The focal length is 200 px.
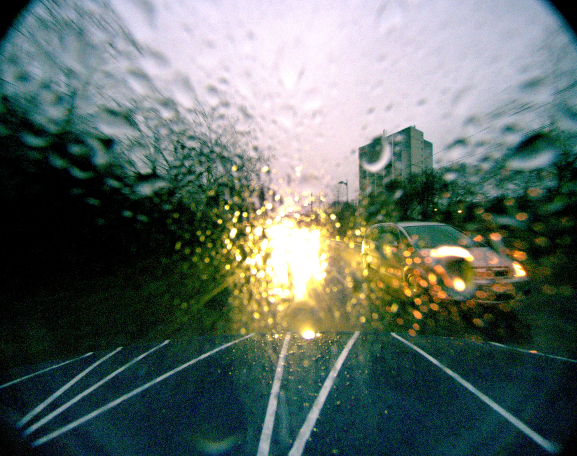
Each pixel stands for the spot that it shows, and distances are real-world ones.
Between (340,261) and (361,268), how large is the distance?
261 centimetres

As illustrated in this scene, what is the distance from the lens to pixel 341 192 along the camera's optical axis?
80.0ft

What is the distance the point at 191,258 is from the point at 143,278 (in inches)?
133

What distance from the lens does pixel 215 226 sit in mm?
21992

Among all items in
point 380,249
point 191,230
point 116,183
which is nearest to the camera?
point 380,249

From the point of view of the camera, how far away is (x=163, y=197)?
39.7 ft

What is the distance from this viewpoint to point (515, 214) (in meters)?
27.8

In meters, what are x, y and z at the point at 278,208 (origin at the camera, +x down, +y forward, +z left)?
(-5.95, 56.88, 3.07)

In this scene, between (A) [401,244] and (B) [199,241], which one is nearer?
(A) [401,244]

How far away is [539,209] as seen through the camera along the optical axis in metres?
29.3

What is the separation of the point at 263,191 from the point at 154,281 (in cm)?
2216

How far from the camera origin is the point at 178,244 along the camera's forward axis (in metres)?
11.1

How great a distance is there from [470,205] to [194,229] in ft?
122

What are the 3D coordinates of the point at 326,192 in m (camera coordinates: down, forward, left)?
(-6.30, 33.75, -6.07)

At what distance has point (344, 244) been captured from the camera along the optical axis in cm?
1845

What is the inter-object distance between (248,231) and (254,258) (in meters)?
23.1

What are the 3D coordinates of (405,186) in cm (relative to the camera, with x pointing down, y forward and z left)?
(-573, 2658, -1523)

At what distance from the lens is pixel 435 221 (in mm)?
39265

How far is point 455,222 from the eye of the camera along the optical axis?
34.5 meters

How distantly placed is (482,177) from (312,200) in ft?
81.3

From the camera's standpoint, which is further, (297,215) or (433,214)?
(297,215)

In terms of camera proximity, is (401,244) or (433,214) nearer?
(401,244)

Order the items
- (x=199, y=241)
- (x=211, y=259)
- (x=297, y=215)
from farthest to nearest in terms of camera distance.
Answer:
(x=297, y=215)
(x=199, y=241)
(x=211, y=259)
